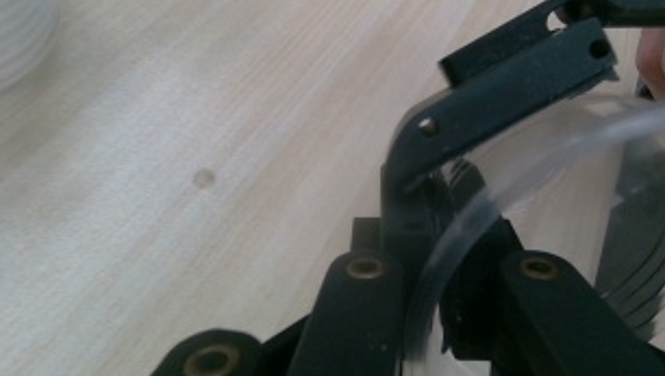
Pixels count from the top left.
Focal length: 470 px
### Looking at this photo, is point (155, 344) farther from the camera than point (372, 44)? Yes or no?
no

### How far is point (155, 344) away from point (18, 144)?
6.5 centimetres

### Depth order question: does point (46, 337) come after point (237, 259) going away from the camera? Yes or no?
no

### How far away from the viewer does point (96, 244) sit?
Point (96, 244) sits about 13.3 centimetres away.

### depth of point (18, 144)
13.4 centimetres.

